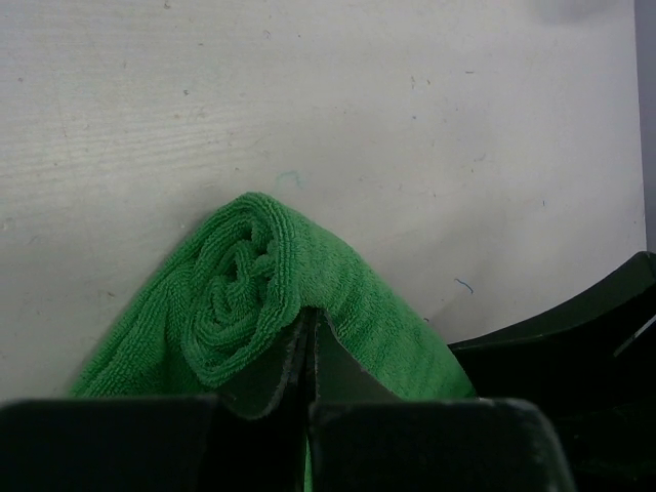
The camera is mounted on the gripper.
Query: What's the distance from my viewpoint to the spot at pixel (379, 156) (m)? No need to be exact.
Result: 0.22
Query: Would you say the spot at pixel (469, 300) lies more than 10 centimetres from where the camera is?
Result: Yes.
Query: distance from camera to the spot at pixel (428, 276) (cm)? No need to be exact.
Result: 25
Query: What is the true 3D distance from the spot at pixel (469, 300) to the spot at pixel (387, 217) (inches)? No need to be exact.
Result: 4
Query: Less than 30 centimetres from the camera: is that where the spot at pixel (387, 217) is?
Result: Yes.
